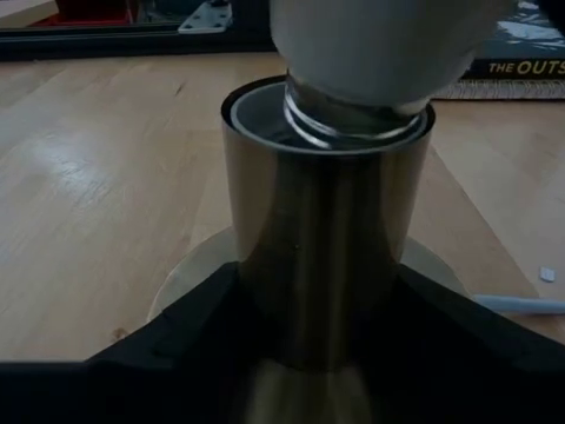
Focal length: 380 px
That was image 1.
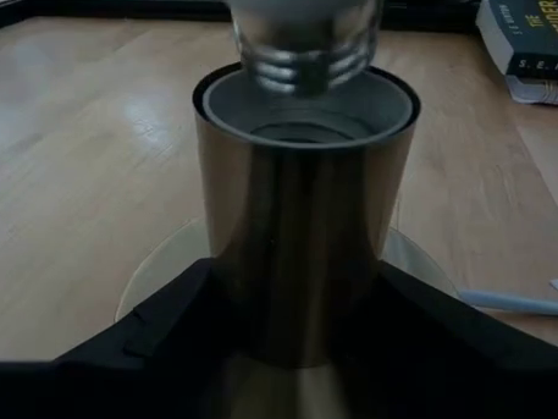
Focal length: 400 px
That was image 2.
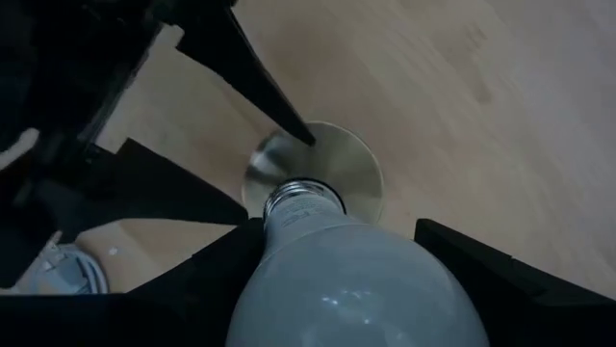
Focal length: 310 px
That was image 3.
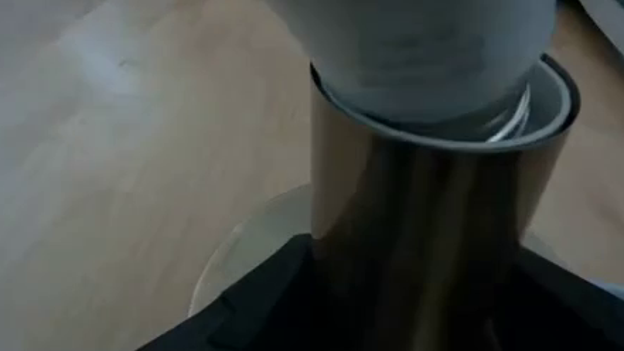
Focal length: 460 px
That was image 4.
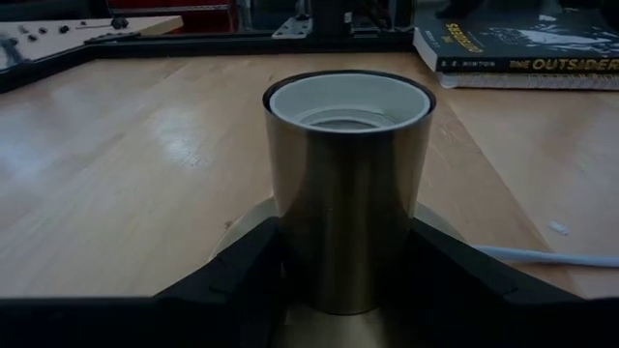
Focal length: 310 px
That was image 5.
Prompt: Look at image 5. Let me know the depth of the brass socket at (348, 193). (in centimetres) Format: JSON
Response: {"answer_cm": 7.2}

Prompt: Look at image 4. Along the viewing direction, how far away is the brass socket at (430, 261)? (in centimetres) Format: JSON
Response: {"answer_cm": 7.1}

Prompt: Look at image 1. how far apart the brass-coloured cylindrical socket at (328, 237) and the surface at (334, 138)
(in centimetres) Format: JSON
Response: {"answer_cm": 1.9}

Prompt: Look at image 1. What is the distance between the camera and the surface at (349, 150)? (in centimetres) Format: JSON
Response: {"answer_cm": 7.1}

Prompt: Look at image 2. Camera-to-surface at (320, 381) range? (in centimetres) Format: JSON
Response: {"answer_cm": 10.2}

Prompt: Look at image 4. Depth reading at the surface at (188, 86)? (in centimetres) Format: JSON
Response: {"answer_cm": 21.9}

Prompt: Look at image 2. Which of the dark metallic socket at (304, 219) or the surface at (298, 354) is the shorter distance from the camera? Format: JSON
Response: {"answer": "dark metallic socket at (304, 219)"}

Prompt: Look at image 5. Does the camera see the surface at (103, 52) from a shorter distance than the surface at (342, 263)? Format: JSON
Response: {"answer": false}

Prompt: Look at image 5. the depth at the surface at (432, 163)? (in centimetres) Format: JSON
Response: {"answer_cm": 19.2}

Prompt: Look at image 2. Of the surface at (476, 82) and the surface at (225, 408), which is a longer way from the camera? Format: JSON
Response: {"answer": "surface at (476, 82)"}

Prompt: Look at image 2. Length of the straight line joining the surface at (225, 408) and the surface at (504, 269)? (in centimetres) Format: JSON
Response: {"answer_cm": 12.2}

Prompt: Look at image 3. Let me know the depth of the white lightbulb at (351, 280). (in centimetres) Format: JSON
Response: {"answer_cm": 6.2}

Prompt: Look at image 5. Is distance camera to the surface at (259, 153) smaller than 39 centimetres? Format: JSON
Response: {"answer": true}

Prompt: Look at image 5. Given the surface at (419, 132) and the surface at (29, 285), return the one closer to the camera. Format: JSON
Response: {"answer": "surface at (419, 132)"}

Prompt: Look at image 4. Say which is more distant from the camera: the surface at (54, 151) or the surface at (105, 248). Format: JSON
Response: {"answer": "surface at (54, 151)"}

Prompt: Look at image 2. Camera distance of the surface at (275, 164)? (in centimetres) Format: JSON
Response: {"answer_cm": 6.7}

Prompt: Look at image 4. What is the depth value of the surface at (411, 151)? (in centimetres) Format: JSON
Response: {"answer_cm": 5.9}

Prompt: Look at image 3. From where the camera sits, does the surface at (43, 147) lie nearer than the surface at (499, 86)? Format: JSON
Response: {"answer": true}

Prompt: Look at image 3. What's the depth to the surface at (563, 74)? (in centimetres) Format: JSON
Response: {"answer_cm": 20.5}

